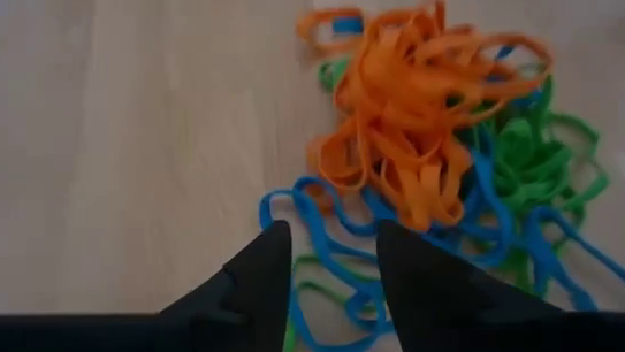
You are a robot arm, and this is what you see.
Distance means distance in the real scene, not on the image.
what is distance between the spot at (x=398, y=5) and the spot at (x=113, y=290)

0.218 m

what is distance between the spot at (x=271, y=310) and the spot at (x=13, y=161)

0.167 m

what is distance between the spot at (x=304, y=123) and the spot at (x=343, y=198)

0.046 m

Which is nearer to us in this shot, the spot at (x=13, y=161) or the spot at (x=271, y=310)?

The spot at (x=271, y=310)

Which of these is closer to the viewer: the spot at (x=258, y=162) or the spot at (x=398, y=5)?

The spot at (x=258, y=162)

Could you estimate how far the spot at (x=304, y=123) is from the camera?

0.187 m

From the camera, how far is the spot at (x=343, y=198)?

0.166 m

